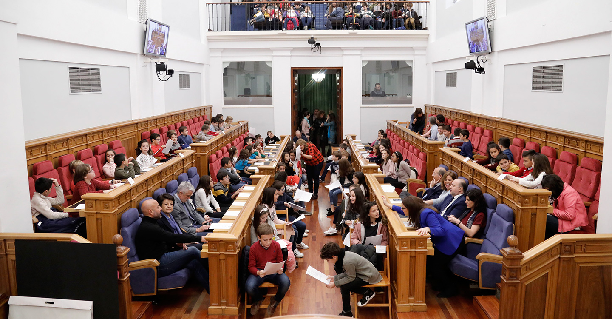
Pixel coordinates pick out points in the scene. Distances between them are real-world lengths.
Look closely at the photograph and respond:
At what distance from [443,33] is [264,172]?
7865mm

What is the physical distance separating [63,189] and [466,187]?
210 inches

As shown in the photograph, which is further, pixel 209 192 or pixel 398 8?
pixel 398 8

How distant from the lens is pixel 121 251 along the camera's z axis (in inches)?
152

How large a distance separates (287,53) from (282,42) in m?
0.37

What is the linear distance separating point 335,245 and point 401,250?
63 centimetres

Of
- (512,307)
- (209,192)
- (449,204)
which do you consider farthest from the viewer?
(209,192)

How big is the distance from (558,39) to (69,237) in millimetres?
7164

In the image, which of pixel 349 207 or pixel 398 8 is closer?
pixel 349 207

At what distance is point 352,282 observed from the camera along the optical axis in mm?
4500

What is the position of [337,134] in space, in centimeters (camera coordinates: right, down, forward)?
(105, -85, 1578)

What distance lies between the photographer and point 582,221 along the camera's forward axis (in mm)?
4871

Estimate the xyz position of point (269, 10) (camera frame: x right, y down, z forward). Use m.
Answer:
(-1.14, -4.67, 14.76)

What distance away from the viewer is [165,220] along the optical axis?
4945 mm

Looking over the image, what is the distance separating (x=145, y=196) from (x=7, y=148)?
1560mm

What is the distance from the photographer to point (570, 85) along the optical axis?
23.4 feet

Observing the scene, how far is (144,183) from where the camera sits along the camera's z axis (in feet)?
17.8

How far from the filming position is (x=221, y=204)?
7043 mm

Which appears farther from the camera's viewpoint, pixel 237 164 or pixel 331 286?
pixel 237 164

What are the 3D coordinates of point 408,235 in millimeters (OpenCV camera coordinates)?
(949, 701, 4355)

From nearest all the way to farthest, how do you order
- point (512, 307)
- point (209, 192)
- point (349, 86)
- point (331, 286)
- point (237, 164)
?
point (512, 307) < point (331, 286) < point (209, 192) < point (237, 164) < point (349, 86)

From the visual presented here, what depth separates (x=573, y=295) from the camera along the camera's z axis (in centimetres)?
394

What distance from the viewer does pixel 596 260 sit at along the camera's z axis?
3.94m
